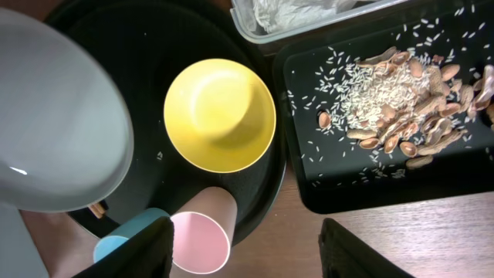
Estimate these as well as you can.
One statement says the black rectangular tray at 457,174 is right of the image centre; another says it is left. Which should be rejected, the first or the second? the second
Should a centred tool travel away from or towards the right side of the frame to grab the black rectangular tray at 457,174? towards
